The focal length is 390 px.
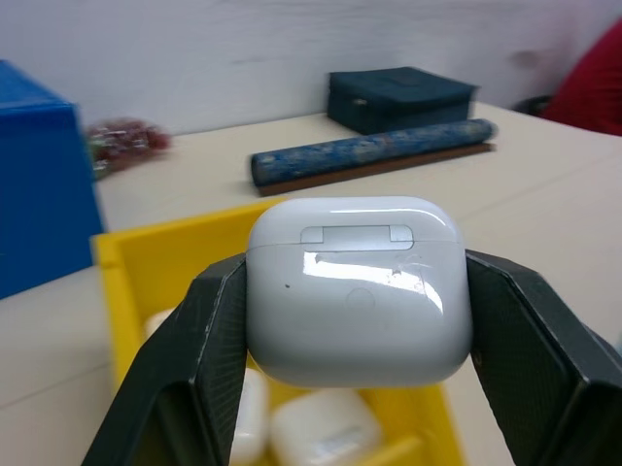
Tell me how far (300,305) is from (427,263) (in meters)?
0.030

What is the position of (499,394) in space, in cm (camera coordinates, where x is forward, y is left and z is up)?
(7.5, -3.8, -3.1)

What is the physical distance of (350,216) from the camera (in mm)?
90

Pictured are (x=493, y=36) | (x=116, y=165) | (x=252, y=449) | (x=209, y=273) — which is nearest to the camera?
(x=209, y=273)

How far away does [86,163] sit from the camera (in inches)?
11.49

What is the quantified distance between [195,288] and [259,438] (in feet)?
0.440

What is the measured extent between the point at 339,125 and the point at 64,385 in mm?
599

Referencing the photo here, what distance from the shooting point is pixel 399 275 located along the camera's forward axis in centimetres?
8.4

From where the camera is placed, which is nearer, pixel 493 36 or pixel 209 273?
pixel 209 273

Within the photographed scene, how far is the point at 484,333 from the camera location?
8.1 centimetres

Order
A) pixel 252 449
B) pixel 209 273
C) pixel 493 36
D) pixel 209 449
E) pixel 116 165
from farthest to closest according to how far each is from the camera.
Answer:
pixel 493 36 → pixel 116 165 → pixel 252 449 → pixel 209 273 → pixel 209 449

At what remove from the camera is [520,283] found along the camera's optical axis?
7.1 centimetres

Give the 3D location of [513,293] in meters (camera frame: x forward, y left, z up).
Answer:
(0.070, -0.038, -0.011)

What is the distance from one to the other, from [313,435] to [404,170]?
1.376 ft

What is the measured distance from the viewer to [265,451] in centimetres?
17.9

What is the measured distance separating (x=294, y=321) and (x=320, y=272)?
12mm

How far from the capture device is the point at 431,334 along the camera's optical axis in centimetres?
7.9

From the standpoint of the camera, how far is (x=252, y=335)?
8.5cm

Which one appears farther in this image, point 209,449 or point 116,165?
point 116,165

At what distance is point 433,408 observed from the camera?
6.07 inches

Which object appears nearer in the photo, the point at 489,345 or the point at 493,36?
the point at 489,345

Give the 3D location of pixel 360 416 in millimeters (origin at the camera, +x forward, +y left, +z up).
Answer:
(183, -25, -87)

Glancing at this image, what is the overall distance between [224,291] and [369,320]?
0.030m
